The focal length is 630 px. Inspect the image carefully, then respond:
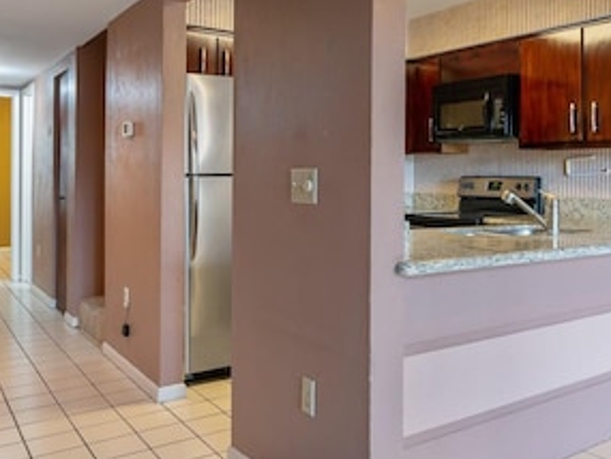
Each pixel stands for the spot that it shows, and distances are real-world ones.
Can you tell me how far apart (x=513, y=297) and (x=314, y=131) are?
37.1 inches

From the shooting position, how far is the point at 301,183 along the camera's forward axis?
83.0 inches

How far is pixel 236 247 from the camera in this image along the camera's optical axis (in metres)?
2.57

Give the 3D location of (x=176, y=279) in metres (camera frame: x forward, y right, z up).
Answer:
(3.46, -0.65, -0.25)

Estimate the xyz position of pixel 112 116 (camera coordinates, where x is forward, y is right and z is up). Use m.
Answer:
(4.10, -1.18, 0.72)

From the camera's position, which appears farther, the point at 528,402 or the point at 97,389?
the point at 97,389

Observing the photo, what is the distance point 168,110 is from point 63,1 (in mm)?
1029

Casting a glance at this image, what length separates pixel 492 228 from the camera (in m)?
3.26

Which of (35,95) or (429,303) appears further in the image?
(35,95)

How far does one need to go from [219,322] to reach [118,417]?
72 centimetres

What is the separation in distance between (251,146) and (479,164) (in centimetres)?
263

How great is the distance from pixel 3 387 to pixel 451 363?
2709 mm

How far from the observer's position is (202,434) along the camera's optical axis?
2980 millimetres

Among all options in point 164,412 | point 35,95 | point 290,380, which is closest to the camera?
point 290,380

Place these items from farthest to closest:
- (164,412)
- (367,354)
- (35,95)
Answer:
(35,95), (164,412), (367,354)

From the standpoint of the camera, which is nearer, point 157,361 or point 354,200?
point 354,200

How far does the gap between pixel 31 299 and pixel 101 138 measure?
6.98 feet

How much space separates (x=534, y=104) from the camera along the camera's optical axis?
3.70m

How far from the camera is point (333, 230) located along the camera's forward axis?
1.96 m

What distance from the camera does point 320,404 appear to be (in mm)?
2068

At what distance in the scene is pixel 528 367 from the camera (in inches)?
90.9

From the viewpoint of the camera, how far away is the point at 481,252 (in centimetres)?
209

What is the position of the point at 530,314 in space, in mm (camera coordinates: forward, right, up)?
(2290, 852, -317)
